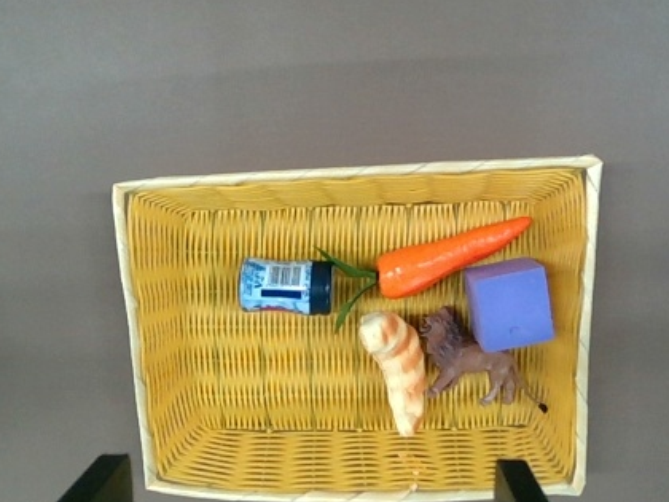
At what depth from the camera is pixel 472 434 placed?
0.573m

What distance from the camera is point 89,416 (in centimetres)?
61.2

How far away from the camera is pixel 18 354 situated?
606 mm

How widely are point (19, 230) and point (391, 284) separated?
34.9 centimetres

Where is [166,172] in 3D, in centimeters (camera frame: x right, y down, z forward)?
(-15.1, -7.0, 56.2)

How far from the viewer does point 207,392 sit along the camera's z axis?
0.597 metres

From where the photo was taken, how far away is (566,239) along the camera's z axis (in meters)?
0.499

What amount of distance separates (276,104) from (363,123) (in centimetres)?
7.9

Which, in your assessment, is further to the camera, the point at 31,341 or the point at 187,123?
the point at 31,341

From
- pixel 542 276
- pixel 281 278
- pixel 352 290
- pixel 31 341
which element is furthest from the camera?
pixel 31 341

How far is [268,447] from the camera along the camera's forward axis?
58.6cm

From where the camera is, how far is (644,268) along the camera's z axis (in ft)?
1.770

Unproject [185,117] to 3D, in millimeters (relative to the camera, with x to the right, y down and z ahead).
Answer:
(-131, -119, 551)

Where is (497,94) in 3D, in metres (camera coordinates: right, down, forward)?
(0.141, -0.135, 0.525)

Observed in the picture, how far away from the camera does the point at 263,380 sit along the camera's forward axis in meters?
0.589

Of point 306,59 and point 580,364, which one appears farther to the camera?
point 306,59

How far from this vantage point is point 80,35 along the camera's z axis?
0.545m

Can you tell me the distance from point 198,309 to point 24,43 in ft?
0.921

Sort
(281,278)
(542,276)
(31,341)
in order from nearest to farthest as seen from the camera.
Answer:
(542,276) → (281,278) → (31,341)

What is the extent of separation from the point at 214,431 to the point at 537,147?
0.402m

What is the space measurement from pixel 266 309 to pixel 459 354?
6.79 inches

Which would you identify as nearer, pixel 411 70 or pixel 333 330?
pixel 411 70

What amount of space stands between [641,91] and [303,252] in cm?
32.5
